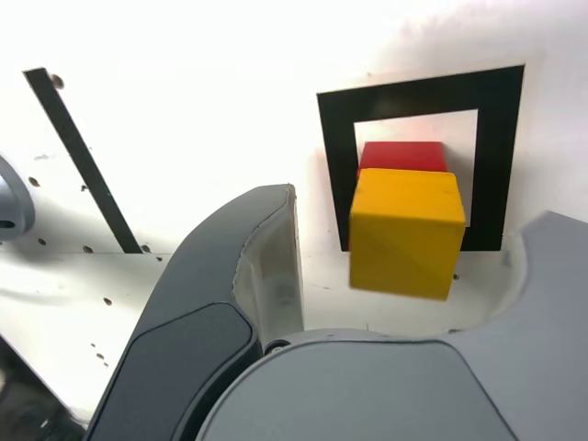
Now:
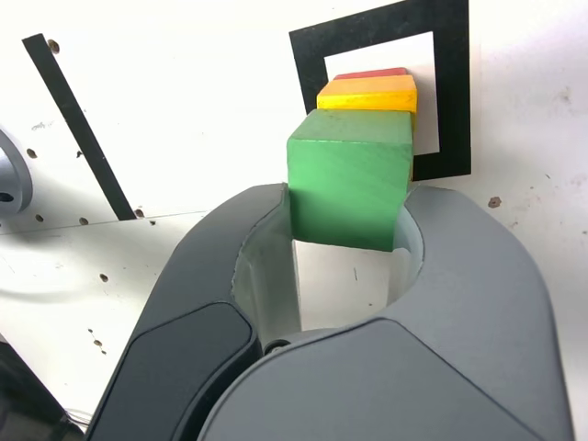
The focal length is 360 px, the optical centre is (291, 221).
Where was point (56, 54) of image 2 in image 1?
[60, 89]
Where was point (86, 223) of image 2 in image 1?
[91, 252]
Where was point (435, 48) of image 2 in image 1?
[478, 127]
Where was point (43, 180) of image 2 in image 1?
[46, 208]
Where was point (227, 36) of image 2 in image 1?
[248, 91]
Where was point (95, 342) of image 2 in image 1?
[97, 355]
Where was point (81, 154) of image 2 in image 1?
[85, 188]
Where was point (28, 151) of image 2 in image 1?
[30, 179]
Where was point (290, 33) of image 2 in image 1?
[318, 95]
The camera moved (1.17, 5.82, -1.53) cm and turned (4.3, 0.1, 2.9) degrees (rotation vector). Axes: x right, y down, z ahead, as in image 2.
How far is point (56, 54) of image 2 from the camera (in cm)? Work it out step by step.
Match in image 1: (60, 89)
Lens distortion: small
With the camera's turn undone = (60, 89) rotated by (-4.3, -0.1, -2.9) degrees = (59, 130)
Shift in y = 130 - 54 = 76 px
Pixels from centre = 130 - 221 = -91 px
Depth = (focal length * move down - pixels from centre * move ahead) / shift = (360 * 5.82 - (-91) * (-1.53)) / 76 = (2095.2 - 139.23) / 76 = 1955.97 / 76 = 25.7 cm
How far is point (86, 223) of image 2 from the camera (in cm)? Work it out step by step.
Match in image 1: (91, 252)
Lens distortion: small
With the camera's turn undone = (91, 252) rotated by (-4.3, -0.1, -2.9) degrees = (91, 290)
Shift in y = 290 - 223 = 67 px
Pixels from centre = 290 - 221 = 69 px
Depth = (focal length * move down - pixels from centre * move ahead) / shift = (360 * 5.82 - 69 * (-1.53)) / 67 = (2095.2 - (-105.57)) / 67 = 2200.77 / 67 = 32.8 cm
